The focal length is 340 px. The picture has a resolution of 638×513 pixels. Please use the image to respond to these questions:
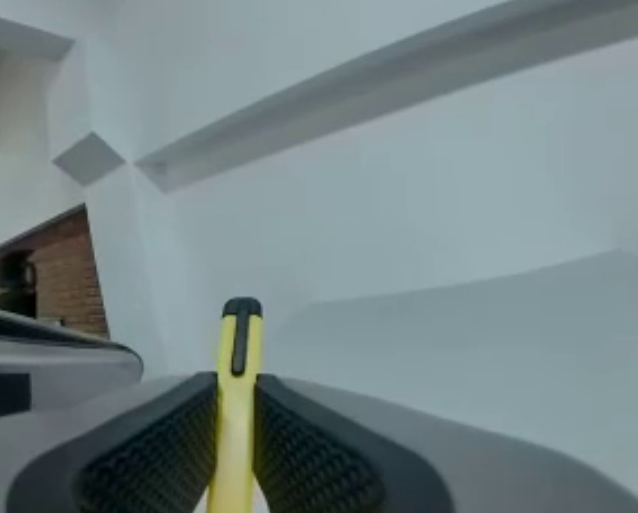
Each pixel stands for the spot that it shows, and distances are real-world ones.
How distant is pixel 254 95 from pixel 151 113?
0.54 m

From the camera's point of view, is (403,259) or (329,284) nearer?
(403,259)

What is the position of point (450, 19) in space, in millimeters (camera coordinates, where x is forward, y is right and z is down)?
(807, 395, -641)

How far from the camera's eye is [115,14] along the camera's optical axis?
1.25 m

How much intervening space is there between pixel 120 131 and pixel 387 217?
46.79 inches

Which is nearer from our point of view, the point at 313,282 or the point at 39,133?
the point at 313,282

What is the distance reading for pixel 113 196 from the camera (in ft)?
4.47

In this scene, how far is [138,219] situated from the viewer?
1.32m

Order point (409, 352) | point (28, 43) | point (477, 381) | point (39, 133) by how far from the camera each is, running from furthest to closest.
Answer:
point (39, 133)
point (28, 43)
point (409, 352)
point (477, 381)

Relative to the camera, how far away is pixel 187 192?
1.42m

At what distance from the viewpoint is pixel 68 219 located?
1875 millimetres

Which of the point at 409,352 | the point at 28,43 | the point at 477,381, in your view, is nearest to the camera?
the point at 477,381

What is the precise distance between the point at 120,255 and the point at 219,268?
48.6cm

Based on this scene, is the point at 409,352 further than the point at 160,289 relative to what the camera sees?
No

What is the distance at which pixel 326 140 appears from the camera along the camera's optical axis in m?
1.16

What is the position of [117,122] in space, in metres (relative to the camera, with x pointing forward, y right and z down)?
(1.252, -0.883, -0.588)

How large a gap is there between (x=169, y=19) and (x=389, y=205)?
3.939 feet

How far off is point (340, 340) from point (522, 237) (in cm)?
63.5

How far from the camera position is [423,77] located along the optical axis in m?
1.01

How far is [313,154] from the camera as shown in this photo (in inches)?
46.62

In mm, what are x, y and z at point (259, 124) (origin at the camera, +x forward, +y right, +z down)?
(1238, -223, -512)

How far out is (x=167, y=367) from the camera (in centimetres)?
136.0

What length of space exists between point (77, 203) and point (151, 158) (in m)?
0.71
